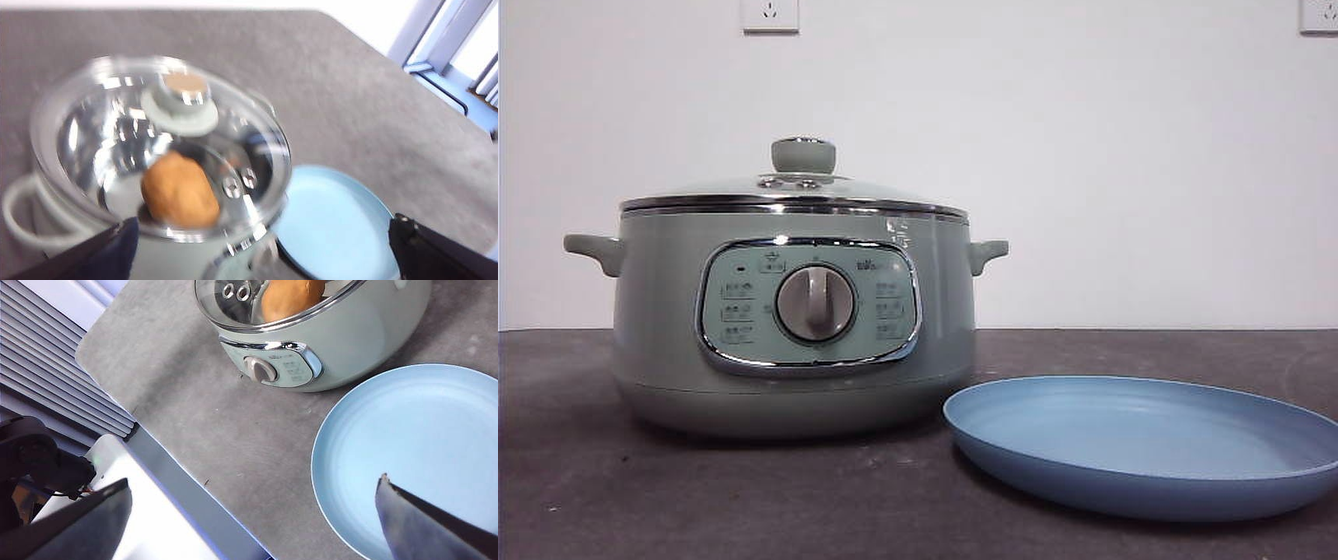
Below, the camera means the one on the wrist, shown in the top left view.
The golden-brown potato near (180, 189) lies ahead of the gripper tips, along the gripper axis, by 20.9 cm.
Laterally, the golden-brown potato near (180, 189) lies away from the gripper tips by 8.2 cm to the left.
